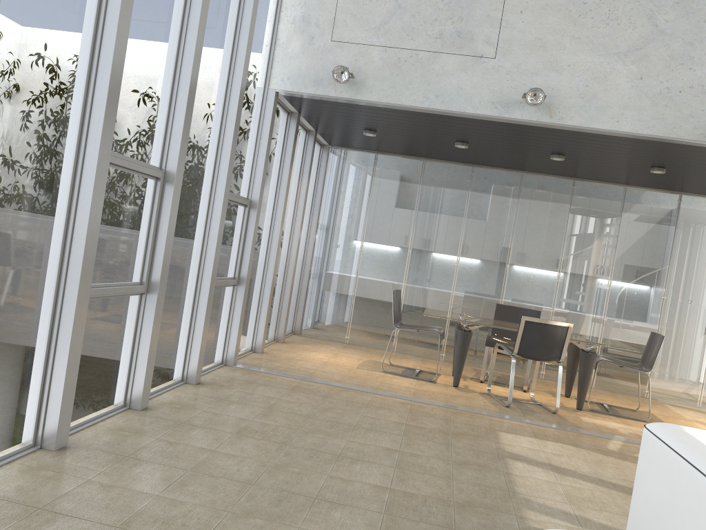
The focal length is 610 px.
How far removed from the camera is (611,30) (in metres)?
5.41

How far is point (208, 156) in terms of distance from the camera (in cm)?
484

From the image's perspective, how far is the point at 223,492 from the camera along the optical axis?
303 centimetres

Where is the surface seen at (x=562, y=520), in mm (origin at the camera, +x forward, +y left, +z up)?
(3364, -1155, -1405)

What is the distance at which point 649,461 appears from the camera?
2.75 metres

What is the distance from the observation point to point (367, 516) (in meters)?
3.02

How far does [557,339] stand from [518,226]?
2.51 m

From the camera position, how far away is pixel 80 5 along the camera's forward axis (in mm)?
3020

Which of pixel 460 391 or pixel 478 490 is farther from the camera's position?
pixel 460 391

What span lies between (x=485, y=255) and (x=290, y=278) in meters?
2.65

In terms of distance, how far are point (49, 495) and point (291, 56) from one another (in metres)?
4.40

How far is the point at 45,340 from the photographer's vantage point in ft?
10.4

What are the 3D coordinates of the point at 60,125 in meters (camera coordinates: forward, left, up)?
(3.01, 1.44, 0.69)

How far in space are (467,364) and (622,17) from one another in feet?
15.2

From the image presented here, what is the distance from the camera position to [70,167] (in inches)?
124

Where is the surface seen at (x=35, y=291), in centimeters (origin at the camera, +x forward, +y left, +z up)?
(303, 157, -13)

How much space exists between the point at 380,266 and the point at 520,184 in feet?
7.19

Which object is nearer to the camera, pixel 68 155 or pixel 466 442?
pixel 68 155

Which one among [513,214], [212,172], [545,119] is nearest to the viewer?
[212,172]

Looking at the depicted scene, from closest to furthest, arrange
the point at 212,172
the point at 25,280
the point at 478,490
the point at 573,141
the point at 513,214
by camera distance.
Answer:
the point at 25,280 < the point at 478,490 < the point at 212,172 < the point at 573,141 < the point at 513,214

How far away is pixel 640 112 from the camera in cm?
537

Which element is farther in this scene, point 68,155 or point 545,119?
point 545,119

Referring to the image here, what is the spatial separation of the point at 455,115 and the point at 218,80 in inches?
87.0
